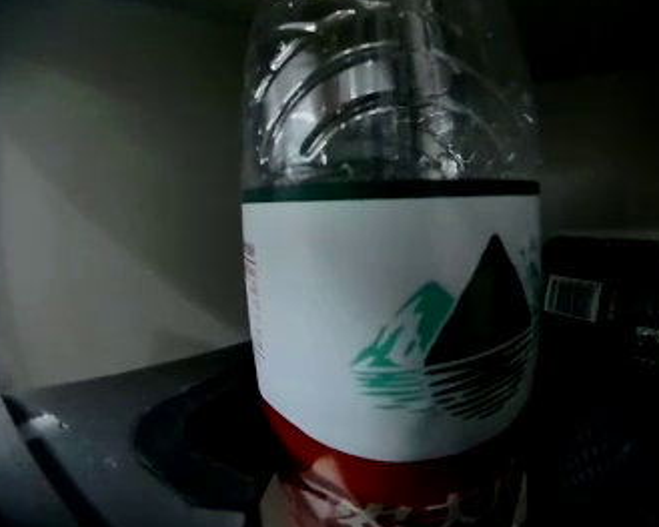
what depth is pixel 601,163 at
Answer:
roughly 18.6 cm
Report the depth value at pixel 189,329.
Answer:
roughly 17.3 cm
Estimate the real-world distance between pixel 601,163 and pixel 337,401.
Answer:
roughly 28.6 cm
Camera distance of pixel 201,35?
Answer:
roughly 13.8 cm
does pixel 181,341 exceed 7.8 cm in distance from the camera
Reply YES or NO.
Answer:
YES
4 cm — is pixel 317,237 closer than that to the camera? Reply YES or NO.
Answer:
NO
